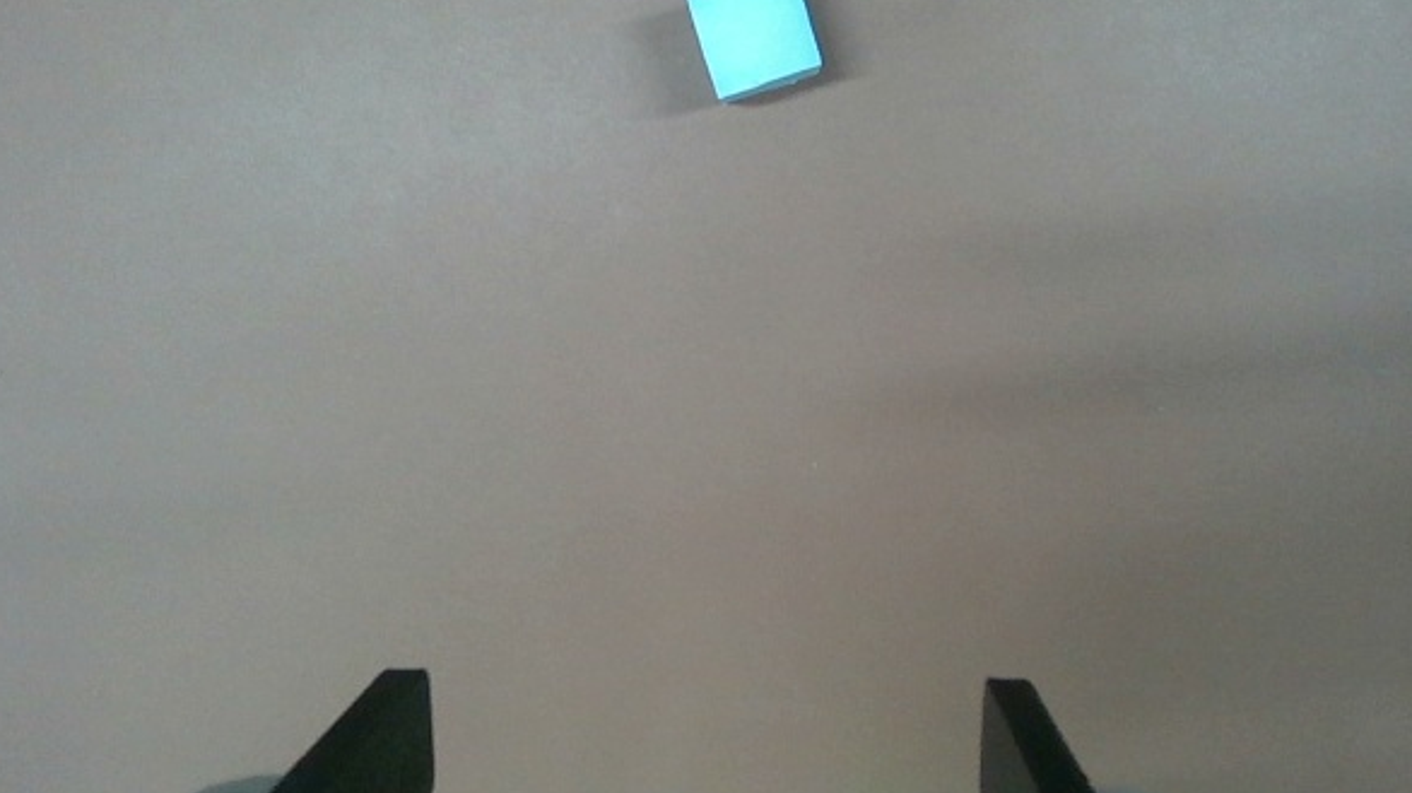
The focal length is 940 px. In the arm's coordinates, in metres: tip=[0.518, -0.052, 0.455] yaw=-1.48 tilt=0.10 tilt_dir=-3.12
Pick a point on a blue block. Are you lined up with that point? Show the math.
Blue block: at (750, 18)
Where the gripper would land: (755, 346)
Gap right in the picture ≈ 0.003 m
Gap up in the picture ≈ 0.191 m
Picture right, in the arm's axes = (cos(yaw), sin(yaw)) = (cos(-1.48), sin(-1.48)) = (0.091, -0.996)
Picture up, in the arm's axes = (-sin(yaw), cos(yaw)) = (0.996, 0.091)
Move = gap right × picture right + gap up × picture up = 0.003 × (0.091, -0.996) + 0.191 × (0.996, 0.091) = (0.191, 0.014) m
Target = tip + move = (0.518, -0.052) + (0.191, 0.014) = (0.709, -0.038) m
Length of the move = √(0.191² + 0.014²) = 0.192 m
Lined up (within 0.02 m)? 0.192 ≥ 0.02, so no
